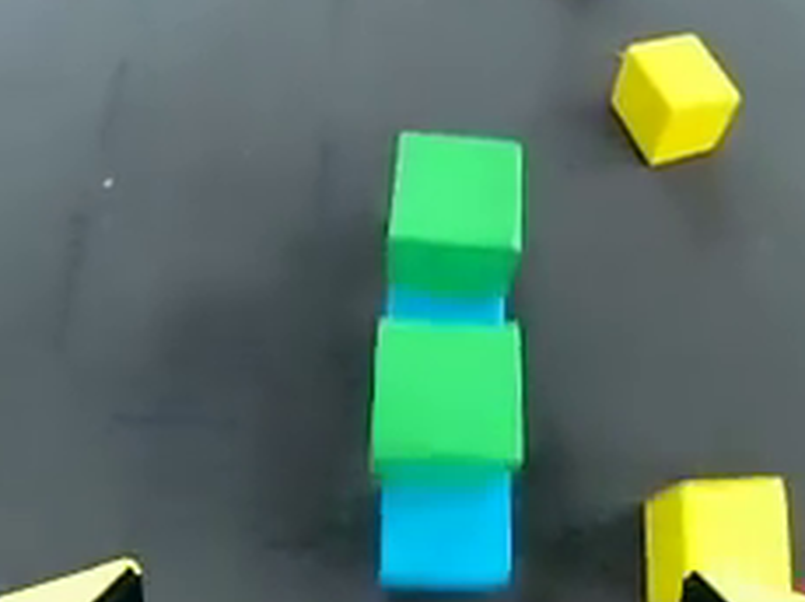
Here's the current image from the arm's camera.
Which half of the frame is the worse place to drop a tool that must not touch the yellow cube seen at x=673, y=99, right or left?
=> Right.
With columns numbered from the left edge, is the column shift that would bring the yellow cube seen at x=673, y=99 to the centre positive or negative?
=> Negative.
